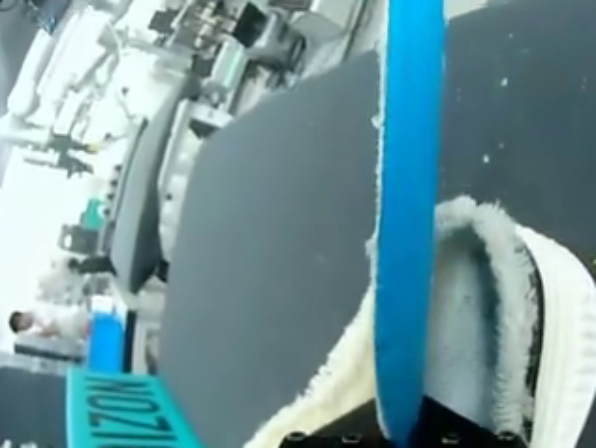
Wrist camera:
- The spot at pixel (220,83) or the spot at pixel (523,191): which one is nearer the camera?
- the spot at pixel (523,191)
